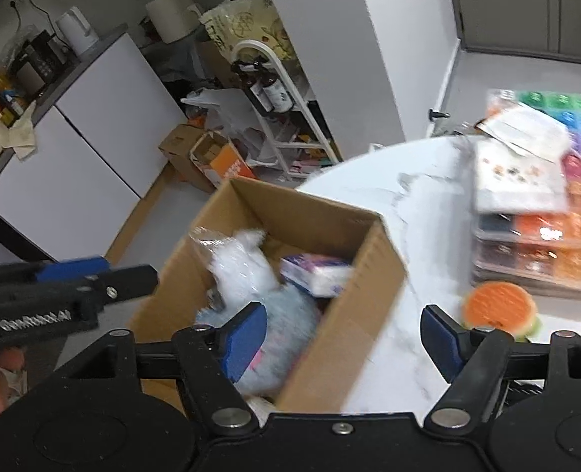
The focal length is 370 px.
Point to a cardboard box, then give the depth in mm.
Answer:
(362, 270), 233 mm

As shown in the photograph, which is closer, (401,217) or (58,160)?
(401,217)

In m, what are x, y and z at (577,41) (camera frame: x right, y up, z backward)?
(1.278, 0.893, -1.147)

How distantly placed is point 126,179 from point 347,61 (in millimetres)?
1203

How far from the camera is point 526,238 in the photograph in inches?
9.29

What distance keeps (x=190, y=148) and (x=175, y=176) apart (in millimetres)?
449

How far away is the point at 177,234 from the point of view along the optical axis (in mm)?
1608

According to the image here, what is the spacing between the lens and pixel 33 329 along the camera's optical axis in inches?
5.16

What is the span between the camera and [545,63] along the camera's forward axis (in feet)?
4.247

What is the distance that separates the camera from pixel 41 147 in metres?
1.252

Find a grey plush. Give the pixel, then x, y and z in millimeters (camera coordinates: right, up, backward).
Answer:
[276,330], at (-11, -68, -265)

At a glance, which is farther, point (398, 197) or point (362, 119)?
point (362, 119)

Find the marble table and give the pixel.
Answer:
[432, 200]

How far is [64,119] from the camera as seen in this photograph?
4.297ft

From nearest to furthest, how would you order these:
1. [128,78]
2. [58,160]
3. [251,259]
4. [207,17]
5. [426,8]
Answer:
[251,259], [207,17], [426,8], [58,160], [128,78]

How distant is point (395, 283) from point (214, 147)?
1.246 meters

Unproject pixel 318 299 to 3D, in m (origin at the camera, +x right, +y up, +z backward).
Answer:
(0.020, -0.048, -0.283)

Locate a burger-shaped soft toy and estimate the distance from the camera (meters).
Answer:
[499, 308], 0.240 meters

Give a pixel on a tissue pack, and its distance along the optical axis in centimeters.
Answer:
[317,273], 26.6 centimeters

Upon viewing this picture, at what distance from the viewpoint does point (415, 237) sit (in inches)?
13.47

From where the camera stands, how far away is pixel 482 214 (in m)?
0.258

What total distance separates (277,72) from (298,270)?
0.865 metres
